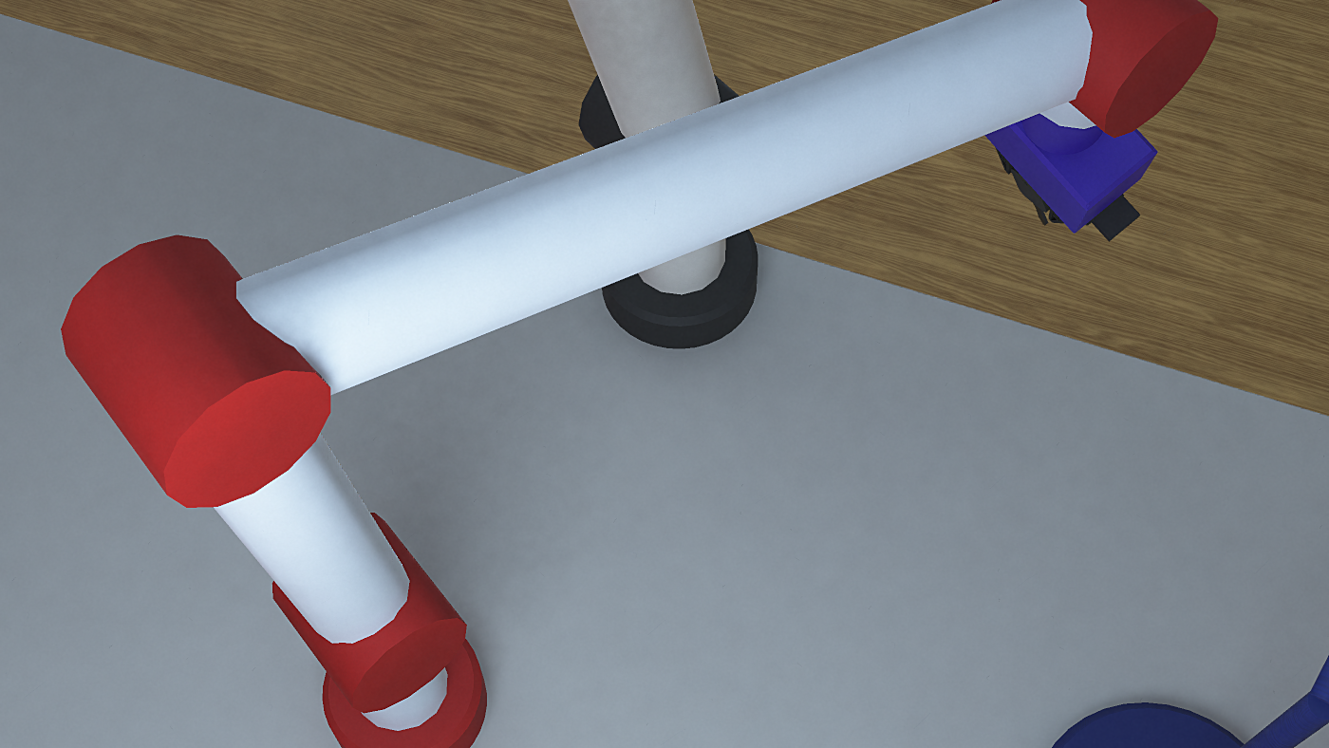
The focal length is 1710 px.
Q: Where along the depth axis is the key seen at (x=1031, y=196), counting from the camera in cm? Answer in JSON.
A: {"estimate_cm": 102.9}
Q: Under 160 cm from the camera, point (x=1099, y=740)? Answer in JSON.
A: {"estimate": true}
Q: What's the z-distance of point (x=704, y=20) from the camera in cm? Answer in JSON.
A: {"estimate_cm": 215.9}
